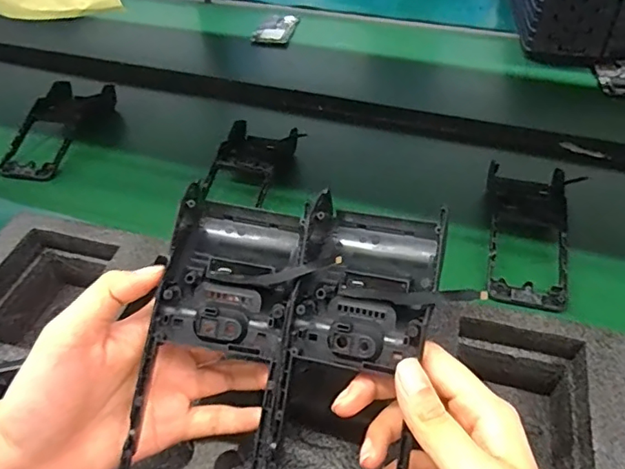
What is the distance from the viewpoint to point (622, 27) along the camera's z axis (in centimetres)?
76.7

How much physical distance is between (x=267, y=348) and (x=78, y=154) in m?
0.481

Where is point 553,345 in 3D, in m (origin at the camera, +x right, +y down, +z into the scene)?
(0.166, 0.076, 0.357)

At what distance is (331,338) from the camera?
0.275 m

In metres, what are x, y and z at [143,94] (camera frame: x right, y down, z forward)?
(-0.254, -0.211, 0.769)

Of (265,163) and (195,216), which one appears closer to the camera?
(195,216)

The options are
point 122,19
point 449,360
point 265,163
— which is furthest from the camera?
point 122,19

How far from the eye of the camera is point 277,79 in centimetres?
88.2

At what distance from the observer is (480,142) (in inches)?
25.92

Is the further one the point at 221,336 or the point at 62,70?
the point at 62,70

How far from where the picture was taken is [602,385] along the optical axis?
32.5 cm

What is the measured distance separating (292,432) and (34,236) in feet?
0.887

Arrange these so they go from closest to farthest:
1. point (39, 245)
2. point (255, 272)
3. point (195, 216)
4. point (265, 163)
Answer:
point (255, 272) → point (195, 216) → point (39, 245) → point (265, 163)

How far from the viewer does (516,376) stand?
382 millimetres

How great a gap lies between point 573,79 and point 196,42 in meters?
0.662

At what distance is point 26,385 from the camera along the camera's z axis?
0.256 m

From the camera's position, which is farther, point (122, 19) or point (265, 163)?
point (122, 19)

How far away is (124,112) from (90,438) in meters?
0.572

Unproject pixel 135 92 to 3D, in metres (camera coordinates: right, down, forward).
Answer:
(-0.266, -0.215, 0.771)

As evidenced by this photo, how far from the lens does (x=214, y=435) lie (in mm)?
306

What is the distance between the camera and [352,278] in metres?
0.283

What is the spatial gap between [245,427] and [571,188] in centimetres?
49.5

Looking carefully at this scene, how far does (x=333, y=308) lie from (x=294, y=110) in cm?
48.0
